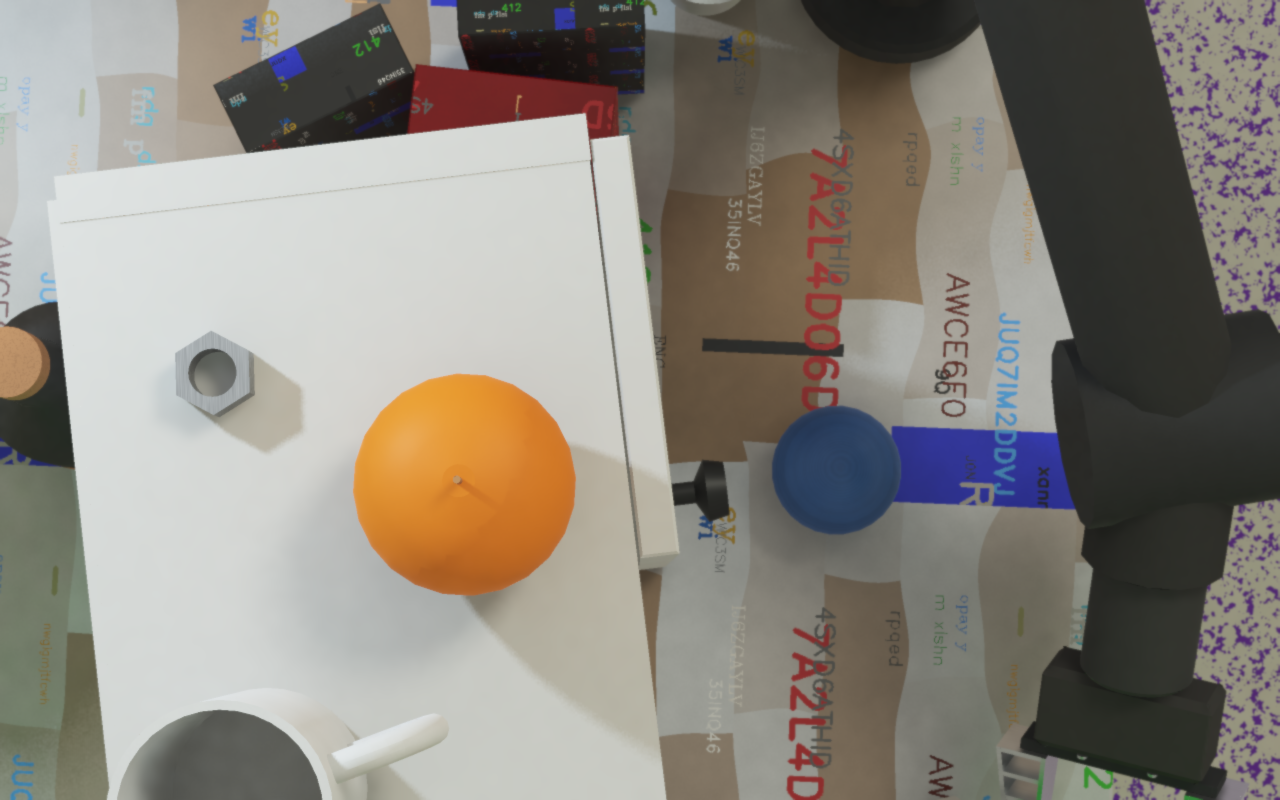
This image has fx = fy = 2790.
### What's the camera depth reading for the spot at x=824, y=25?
4.8 ft

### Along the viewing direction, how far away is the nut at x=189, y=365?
3.2 ft

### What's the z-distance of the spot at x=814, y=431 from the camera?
4.7 ft

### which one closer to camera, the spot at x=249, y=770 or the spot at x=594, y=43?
The spot at x=249, y=770

